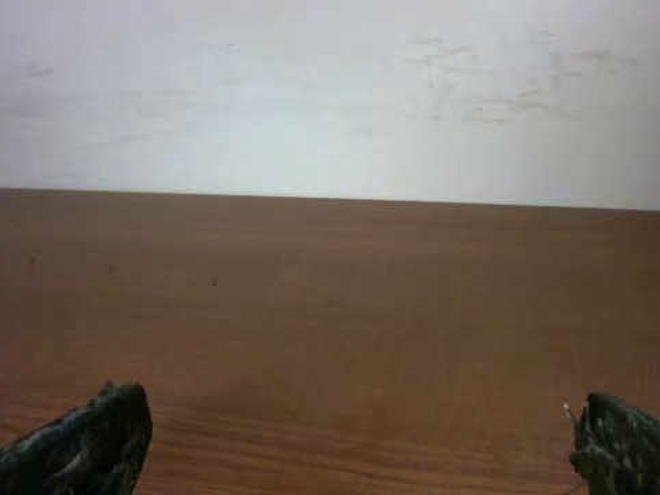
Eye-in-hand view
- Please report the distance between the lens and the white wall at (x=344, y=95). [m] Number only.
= 0.575
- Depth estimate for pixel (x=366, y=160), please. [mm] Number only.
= 611
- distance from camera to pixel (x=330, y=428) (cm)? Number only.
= 29.8
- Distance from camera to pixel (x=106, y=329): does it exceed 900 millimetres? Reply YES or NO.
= NO
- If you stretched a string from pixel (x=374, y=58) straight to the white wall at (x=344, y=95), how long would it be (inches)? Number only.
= 2.3
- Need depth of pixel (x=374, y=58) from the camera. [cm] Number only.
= 54.6
